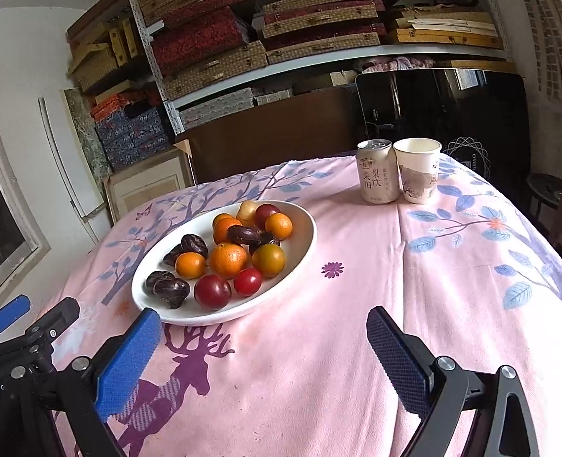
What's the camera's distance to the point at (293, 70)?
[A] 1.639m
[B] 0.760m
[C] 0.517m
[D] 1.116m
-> D
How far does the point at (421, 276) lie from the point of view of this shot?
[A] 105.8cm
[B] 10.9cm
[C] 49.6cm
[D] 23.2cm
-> D
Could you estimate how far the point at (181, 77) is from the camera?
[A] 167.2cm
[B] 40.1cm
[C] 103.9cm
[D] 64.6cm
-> C
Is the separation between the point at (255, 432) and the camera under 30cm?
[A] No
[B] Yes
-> B
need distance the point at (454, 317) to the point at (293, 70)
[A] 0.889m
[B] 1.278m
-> B
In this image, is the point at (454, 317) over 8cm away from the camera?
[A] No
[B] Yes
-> B
